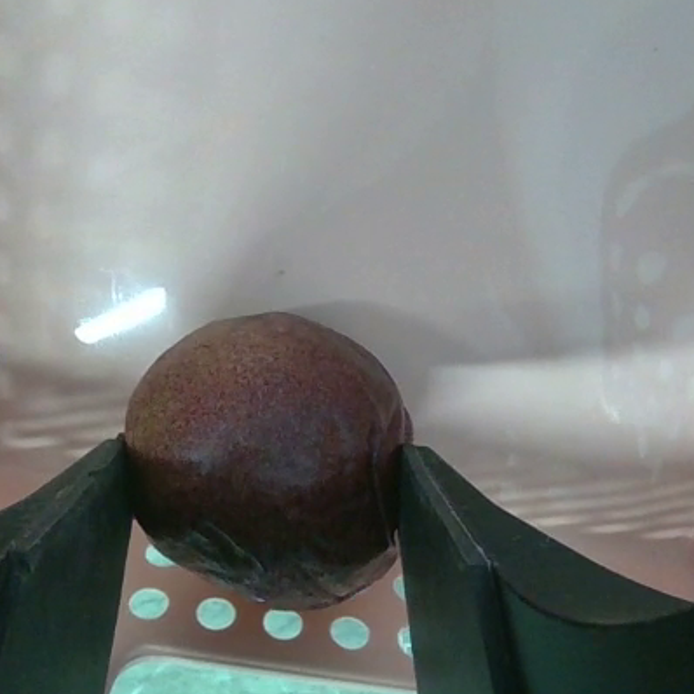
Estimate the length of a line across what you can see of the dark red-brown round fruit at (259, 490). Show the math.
Physical span ≈ 5.3 cm
Endpoints: (246, 593), (283, 313)
Span in the image = sqrt((283 - 246)^2 + (593 - 313)^2) = 282 px
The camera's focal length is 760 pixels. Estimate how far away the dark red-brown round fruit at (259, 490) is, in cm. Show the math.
Depth = focal length * physical span / span in the image = 760 * 5.3 / 282 = 14.3 cm
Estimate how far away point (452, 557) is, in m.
0.093
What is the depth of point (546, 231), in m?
0.159
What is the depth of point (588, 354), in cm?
17.1
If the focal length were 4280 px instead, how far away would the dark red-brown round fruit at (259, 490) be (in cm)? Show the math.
Depth = focal length * physical span / span in the image = 4280 * 5.3 / 282 = 80.4 cm
